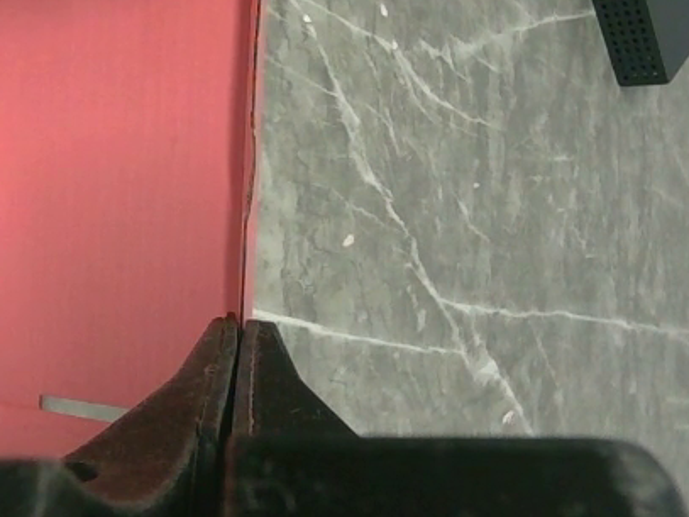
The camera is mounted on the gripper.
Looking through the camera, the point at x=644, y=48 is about 0.36 meters away.
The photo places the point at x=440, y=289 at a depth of 0.31 meters.
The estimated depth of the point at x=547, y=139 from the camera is 0.35 meters.
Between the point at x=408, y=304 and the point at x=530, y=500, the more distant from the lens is the point at x=408, y=304.
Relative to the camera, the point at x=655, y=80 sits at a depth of 0.37 meters.
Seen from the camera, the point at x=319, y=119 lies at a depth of 0.25 meters.
